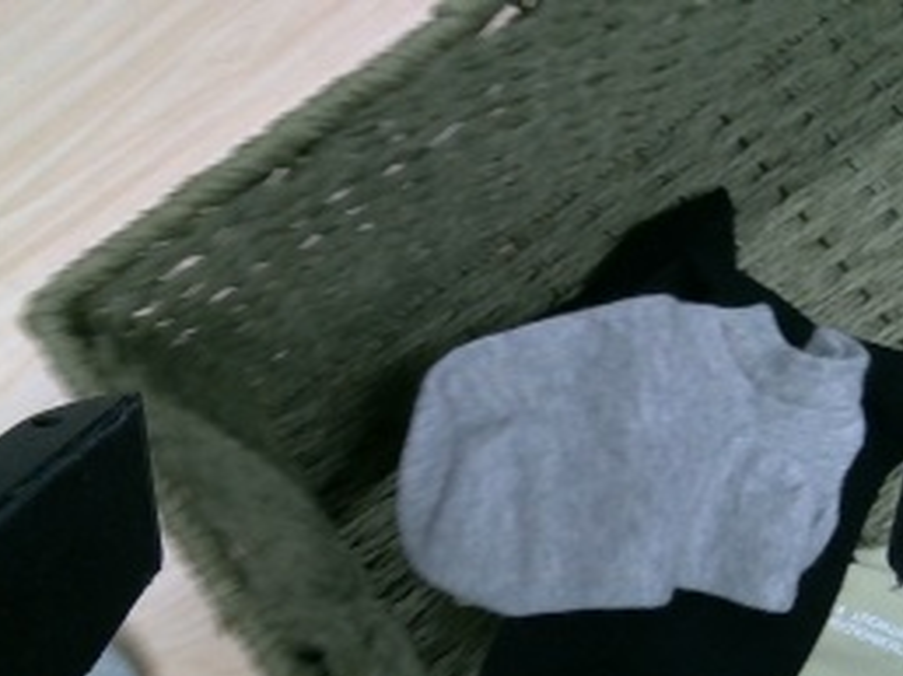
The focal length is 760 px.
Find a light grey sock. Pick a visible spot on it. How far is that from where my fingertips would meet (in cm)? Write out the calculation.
Where the fingertips would meet: pixel (543, 434), depth ≈ 11.2 cm
Light grey sock: pixel (631, 446), depth ≈ 18.8 cm
Ahead = object depth - fingertip depth = 18.8 - 11.2 = 7.6 cm
Right of the fingertips ≈ 2.9 cm
Down from the fingertips ≈ 0.4 cm
Straight-line distance = √(ahead² + right² + down²) = √(7.6² + 2.9² + 0.4²) = 8.1 cm
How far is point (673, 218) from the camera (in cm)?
24.6
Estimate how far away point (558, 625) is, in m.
0.196
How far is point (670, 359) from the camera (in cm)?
19.2
